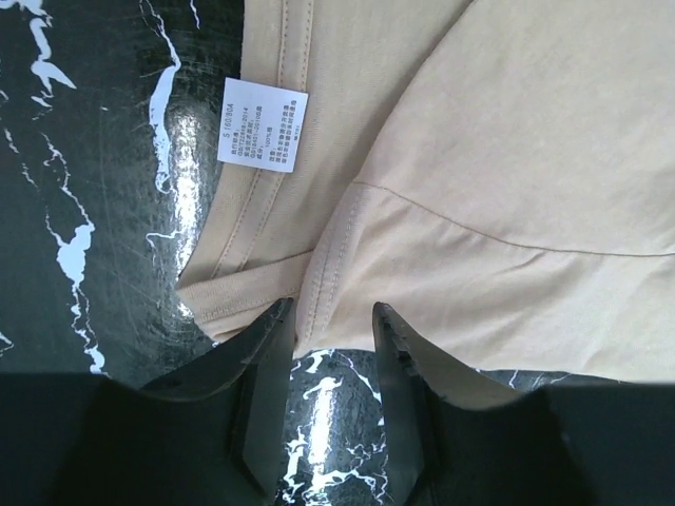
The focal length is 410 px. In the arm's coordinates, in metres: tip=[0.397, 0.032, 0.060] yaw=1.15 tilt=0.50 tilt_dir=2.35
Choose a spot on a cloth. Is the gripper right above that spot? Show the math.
Cloth: pixel (504, 213)
Spot straight below the gripper: (322, 280)
Gap right in the picture ≈ 0.092 m
Gap up in the picture ≈ 0.019 m
Picture right, in the arm's axes = (cos(yaw), sin(yaw)) = (cos(1.15), sin(1.15)) = (0.408, 0.913)
Picture up, in the arm's axes = (-sin(yaw), cos(yaw)) = (-0.913, 0.408)
Move = gap right × picture right + gap up × picture up = 0.092 × (0.408, 0.913) + 0.019 × (-0.913, 0.408) = (0.020, 0.092) m
Goal = tip + move = (0.397, 0.032) + (0.020, 0.092) = (0.417, 0.124) m
Distance to move = √(0.020² + 0.092²) = 0.094 m
Lined up (within 0.02 m)? 0.094 ≥ 0.02, so no
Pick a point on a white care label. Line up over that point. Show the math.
White care label: pixel (261, 121)
Spot straight below the gripper: (322, 280)
Gap right in the picture ≈ -0.021 m
Gap up in the picture ≈ 0.063 m
Picture right, in the arm's axes = (cos(yaw), sin(yaw)) = (cos(1.15), sin(1.15)) = (0.408, 0.913)
Picture up, in the arm's axes = (-sin(yaw), cos(yaw)) = (-0.913, 0.408)
Move = gap right × picture right + gap up × picture up = -0.021 × (0.408, 0.913) + 0.063 × (-0.913, 0.408) = (-0.066, 0.007) m
Goal = tip + move = (0.397, 0.032) + (-0.066, 0.007) = (0.331, 0.039) m
Distance to move = √((-0.066)² + 0.007²) = 0.066 m
Lined up already (within 0.02 m)? 0.066 ≥ 0.02, so no
